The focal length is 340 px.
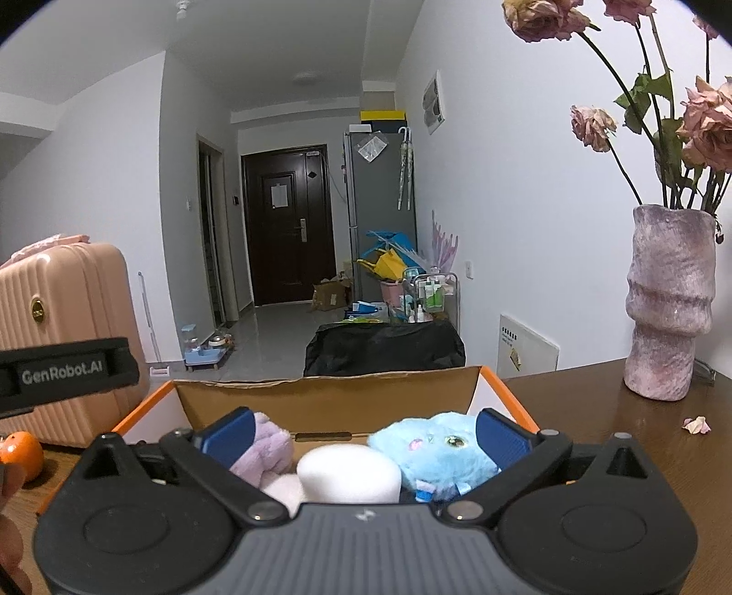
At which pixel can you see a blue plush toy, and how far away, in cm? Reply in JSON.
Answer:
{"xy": [435, 453], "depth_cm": 18.7}

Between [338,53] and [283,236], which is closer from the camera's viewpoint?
[338,53]

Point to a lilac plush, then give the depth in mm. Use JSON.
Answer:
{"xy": [268, 451], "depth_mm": 212}

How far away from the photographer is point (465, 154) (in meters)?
1.474

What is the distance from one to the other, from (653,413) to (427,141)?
225.9 cm

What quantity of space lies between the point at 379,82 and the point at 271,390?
371.9cm

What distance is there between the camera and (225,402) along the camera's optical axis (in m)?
0.331

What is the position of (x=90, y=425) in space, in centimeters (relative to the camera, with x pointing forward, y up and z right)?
(27.0, -10.4, -30.3)

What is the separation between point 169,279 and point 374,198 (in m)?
1.784

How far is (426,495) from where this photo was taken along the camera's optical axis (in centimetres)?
17.7

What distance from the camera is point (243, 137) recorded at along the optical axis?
389.7cm

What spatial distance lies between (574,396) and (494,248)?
110.6 cm

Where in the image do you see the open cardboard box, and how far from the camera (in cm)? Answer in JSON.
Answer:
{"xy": [320, 398], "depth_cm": 32.6}

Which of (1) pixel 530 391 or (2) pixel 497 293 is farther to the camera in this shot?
(2) pixel 497 293

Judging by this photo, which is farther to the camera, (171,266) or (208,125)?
(208,125)

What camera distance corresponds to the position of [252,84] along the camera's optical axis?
2.864 metres

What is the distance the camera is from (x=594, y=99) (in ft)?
1.777

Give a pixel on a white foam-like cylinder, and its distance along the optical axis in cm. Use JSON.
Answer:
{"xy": [350, 472], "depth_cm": 18.1}

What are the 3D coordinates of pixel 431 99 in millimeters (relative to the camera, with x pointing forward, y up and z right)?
(1741, 1437, 398)

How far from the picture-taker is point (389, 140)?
99.97 inches

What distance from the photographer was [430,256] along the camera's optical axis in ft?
7.891
